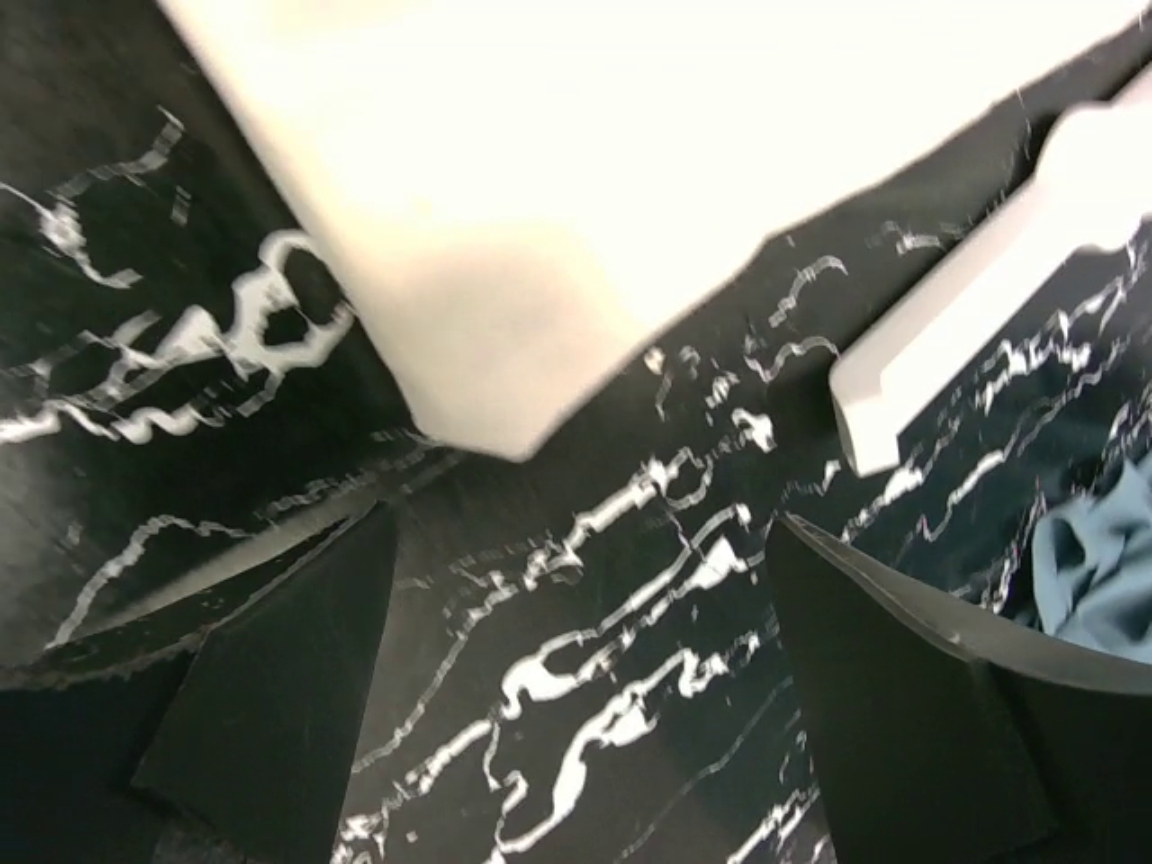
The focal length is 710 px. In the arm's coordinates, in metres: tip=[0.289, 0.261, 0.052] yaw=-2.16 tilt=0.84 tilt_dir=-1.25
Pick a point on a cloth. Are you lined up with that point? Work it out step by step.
Cloth: pixel (1093, 540)
Where the gripper would land, going straight down: (484, 482)
Gap right in the image ≈ 0.373 m
Gap up in the image ≈ -0.101 m
Image right, in the arm's axes = (cos(yaw), sin(yaw)) = (cos(-2.16), sin(-2.16)) = (-0.556, -0.831)
Image up, in the arm's axes = (-sin(yaw), cos(yaw)) = (0.831, -0.556)
Move = gap right × image right + gap up × image up = 0.373 × (-0.556, -0.831) + (-0.101) × (0.831, -0.556) = (-0.291, -0.254) m
Target = tip + move = (0.289, 0.261) + (-0.291, -0.254) = (-0.002, 0.007) m
Length of the move = √((-0.291)² + (-0.254)²) = 0.386 m
Lined up (within 0.02 m)? 0.386 ≥ 0.02, so no
